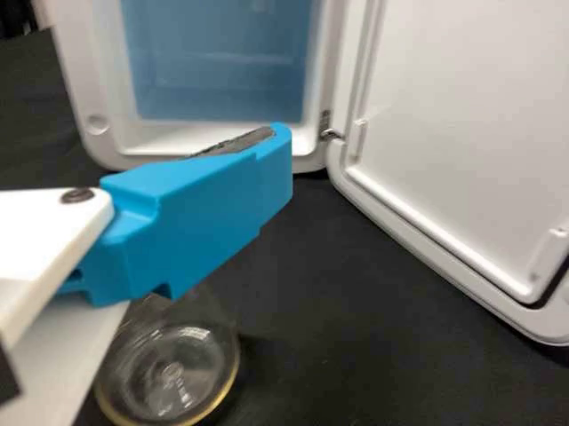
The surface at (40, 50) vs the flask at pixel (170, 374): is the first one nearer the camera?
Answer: no
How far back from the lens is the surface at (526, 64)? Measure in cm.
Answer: 22.3 cm.
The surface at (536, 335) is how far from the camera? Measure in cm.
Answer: Depth: 25.6 cm.
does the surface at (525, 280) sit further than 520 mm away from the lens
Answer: no
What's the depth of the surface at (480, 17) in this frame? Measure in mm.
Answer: Approximately 240 mm.
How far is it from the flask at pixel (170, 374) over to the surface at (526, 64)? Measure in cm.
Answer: I'd say 28.0 cm.
